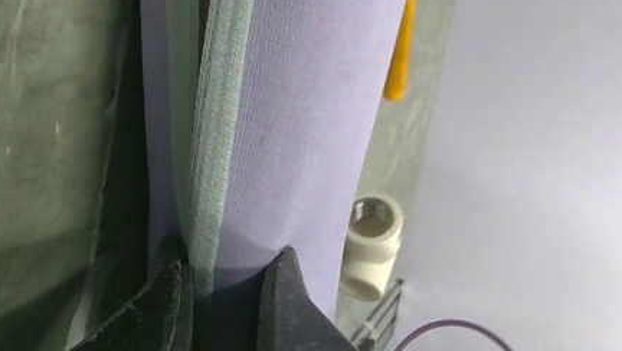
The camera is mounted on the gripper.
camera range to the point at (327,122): 134 millimetres
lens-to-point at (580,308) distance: 706 millimetres
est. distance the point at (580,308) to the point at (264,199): 670 millimetres
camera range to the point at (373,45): 139 millimetres
